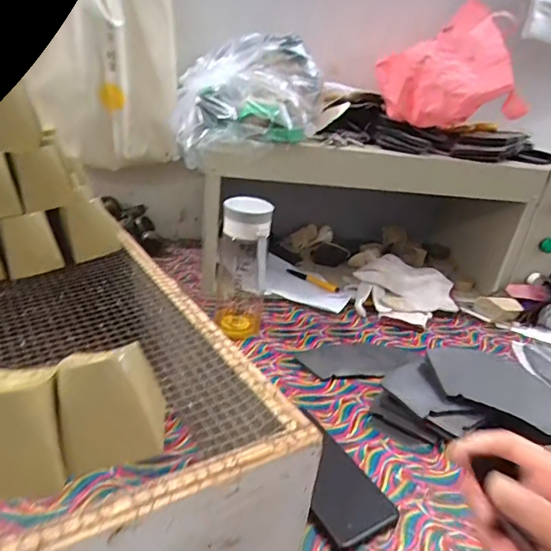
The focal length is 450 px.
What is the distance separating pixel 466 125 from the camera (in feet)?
2.700

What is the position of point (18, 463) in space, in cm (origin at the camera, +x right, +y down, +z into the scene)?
(-14.4, 10.5, 25.2)

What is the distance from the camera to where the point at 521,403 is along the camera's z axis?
564 millimetres

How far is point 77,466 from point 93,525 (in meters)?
0.036

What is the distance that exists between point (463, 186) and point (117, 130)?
24.83 inches

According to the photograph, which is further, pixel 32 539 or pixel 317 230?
pixel 317 230

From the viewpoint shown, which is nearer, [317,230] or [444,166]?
[444,166]

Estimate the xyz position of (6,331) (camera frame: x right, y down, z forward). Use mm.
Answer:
(-254, 53, 425)

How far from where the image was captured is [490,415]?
54.6cm

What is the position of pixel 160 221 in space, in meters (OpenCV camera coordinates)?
(-0.261, -0.122, 1.025)

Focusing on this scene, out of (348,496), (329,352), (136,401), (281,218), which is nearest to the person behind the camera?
(136,401)

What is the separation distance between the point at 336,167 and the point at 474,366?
1.214 ft

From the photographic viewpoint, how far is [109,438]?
27.2 cm

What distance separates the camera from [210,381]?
37.2 cm

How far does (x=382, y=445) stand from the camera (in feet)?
1.710

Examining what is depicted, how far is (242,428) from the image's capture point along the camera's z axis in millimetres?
331

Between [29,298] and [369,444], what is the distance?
41.2cm

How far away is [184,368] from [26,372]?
13.0 centimetres

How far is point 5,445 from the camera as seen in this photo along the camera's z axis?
0.251 metres

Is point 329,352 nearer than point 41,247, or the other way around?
point 41,247

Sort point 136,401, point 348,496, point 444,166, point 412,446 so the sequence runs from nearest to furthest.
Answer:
1. point 136,401
2. point 348,496
3. point 412,446
4. point 444,166

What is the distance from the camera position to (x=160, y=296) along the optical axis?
482 mm

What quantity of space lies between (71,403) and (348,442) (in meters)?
0.344
